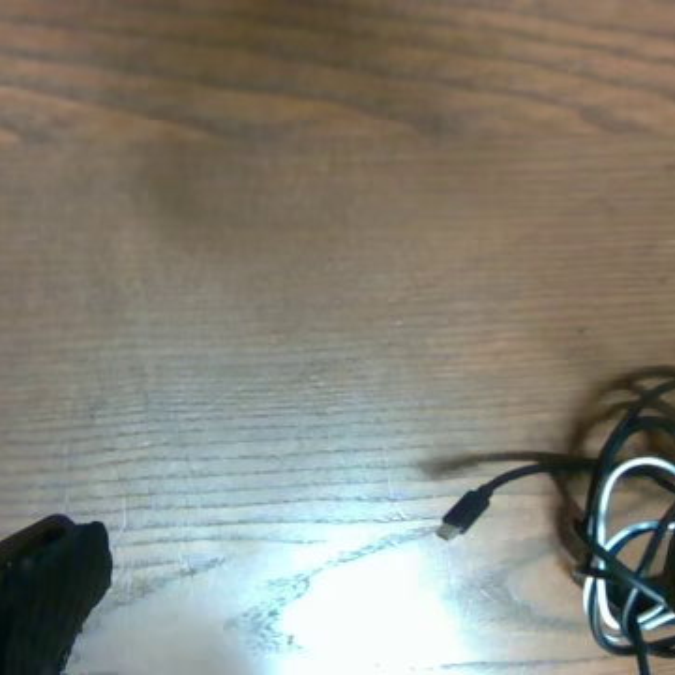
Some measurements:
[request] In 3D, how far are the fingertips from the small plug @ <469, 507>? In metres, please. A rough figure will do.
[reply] My estimate: 0.18 metres.
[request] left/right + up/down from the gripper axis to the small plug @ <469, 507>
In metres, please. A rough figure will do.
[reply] It's 0.03 metres right and 0.11 metres down.
